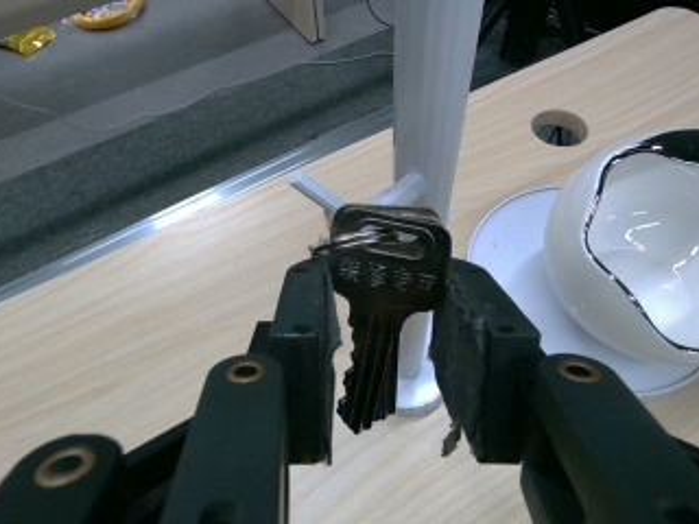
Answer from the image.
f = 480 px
Along the camera's viewing axis, the white bowl at pixel (678,256) is 12.2 inches out.
In this photo, of the spot at pixel (20,298) and the spot at pixel (73,46), the more distant one is the spot at pixel (73,46).
The camera is separated from the spot at pixel (158,70) by 59.7 inches.
A straight line from the spot at pixel (73,46) to the white bowl at pixel (678,256) would be 74.5 inches long.
A straight line from the spot at pixel (12,426) to the spot at pixel (420,300) would be 12.7 inches long.
Seen from the camera, the spot at pixel (12,426) lies at a depth of 11.8 inches.
The z-distance from the camera to the spot at pixel (420,300) is 4.0 inches.
